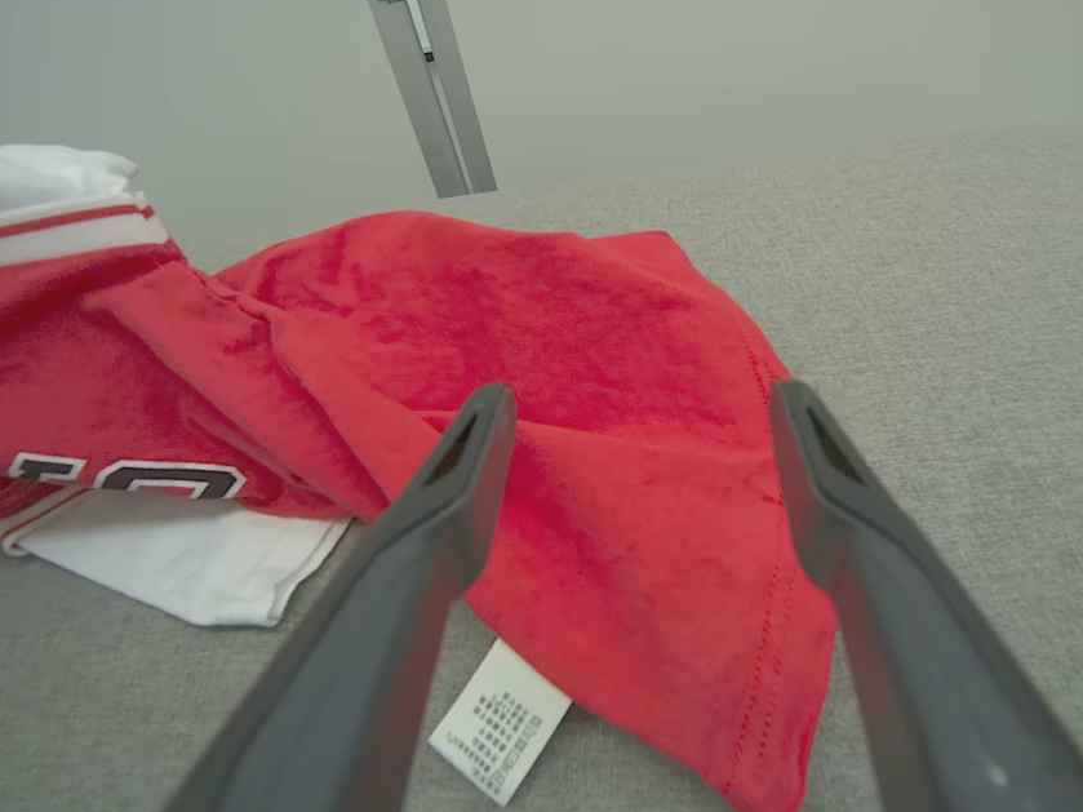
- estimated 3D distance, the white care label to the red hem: 3 in
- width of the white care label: 1 in
